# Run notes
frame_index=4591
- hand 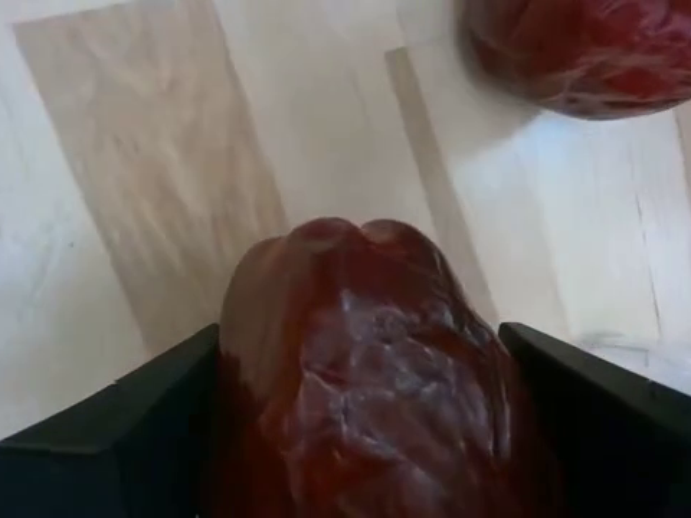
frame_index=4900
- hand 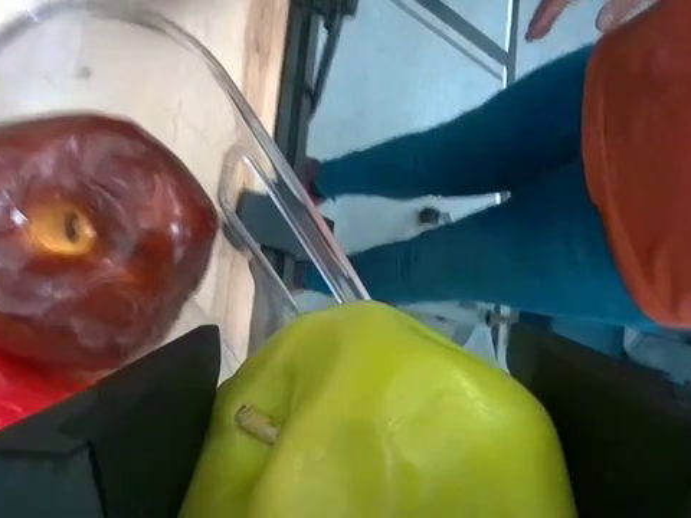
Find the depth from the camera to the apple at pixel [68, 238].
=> ~0.119 meters
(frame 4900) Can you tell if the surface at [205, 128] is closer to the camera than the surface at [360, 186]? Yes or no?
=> yes
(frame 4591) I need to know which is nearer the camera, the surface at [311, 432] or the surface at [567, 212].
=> the surface at [311, 432]
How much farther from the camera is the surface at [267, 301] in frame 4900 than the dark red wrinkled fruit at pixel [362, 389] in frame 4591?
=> 0.174 meters
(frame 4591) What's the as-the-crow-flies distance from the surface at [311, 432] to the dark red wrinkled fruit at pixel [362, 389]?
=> ~0.010 meters
